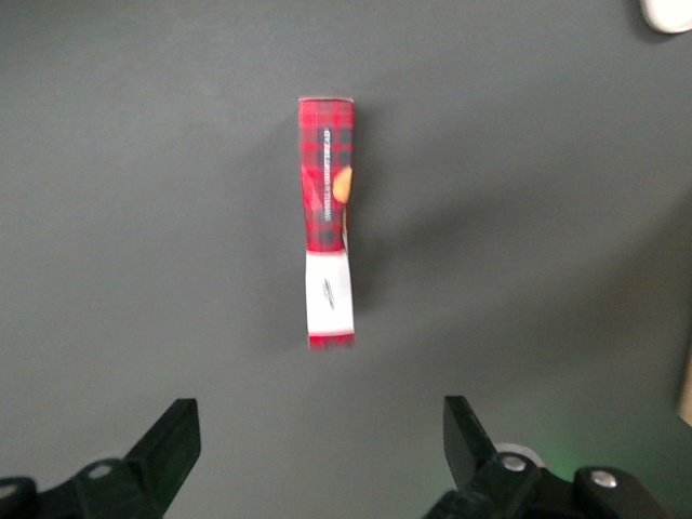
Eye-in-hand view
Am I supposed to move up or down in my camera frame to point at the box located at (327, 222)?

up

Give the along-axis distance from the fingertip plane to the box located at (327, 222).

19.1 centimeters

